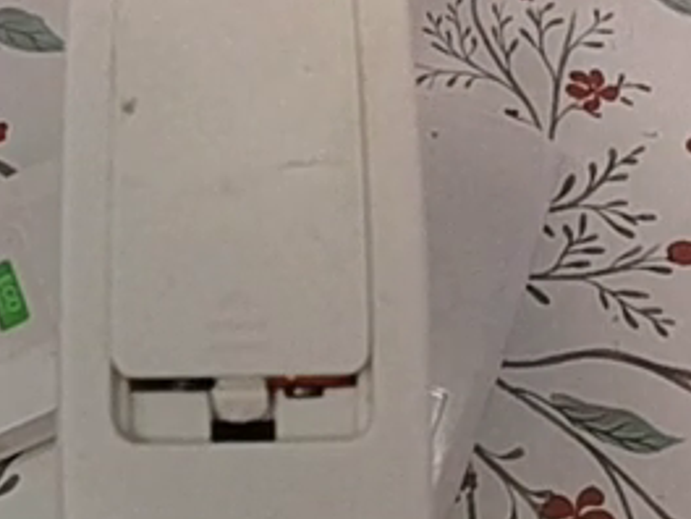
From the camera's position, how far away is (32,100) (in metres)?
0.21

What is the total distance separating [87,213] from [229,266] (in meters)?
0.01

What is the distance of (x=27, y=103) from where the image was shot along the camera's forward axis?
0.21 m

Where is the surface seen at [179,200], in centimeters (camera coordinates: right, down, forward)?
(-1.5, -0.6, 8.3)

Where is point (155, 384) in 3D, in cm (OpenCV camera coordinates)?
(-1.7, 1.1, 8.1)

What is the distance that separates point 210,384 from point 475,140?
4.64 inches

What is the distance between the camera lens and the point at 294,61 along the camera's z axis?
8.7cm

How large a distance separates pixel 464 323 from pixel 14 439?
0.09 m

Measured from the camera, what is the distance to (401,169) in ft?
0.28

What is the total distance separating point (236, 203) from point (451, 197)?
0.10 m

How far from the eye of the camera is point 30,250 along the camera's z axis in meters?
0.17

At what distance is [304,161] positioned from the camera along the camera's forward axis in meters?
0.08

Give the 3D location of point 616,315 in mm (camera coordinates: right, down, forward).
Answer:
(59, 11, 188)

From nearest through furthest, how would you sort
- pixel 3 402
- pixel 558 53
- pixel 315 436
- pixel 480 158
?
1. pixel 315 436
2. pixel 3 402
3. pixel 480 158
4. pixel 558 53

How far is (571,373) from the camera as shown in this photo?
0.600ft

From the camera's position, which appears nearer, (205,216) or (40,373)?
(205,216)

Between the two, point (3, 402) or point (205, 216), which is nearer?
point (205, 216)

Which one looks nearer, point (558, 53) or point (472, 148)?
point (472, 148)

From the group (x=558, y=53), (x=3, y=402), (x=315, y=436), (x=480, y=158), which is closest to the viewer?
(x=315, y=436)

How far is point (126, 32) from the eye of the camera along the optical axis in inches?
3.39

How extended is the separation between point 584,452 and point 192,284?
0.393ft

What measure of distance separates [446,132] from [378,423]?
0.12 meters

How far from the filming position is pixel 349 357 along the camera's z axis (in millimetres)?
80
